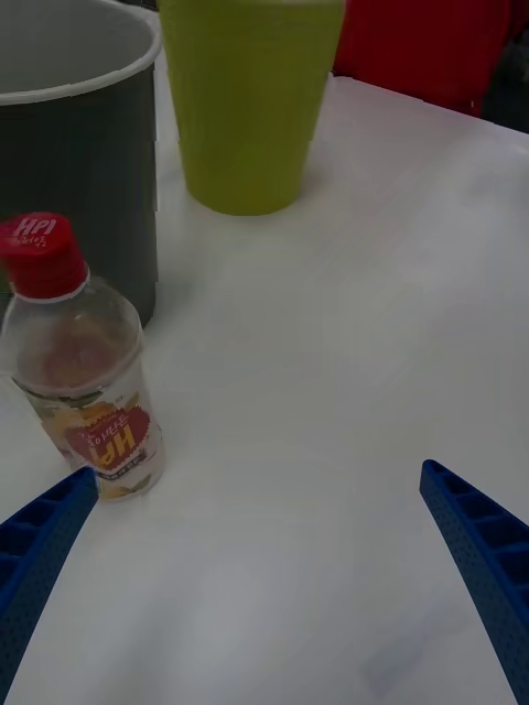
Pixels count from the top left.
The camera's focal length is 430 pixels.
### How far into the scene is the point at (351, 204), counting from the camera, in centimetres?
I'd estimate 58.1 cm.

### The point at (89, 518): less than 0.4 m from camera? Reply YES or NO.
YES.

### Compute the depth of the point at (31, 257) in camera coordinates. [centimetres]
Estimated at 16.8 cm.

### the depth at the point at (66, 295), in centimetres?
Estimated at 18.8 cm.

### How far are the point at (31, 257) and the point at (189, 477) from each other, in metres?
My estimate is 0.214 m.

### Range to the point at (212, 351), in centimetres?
Estimated at 40.9 cm.

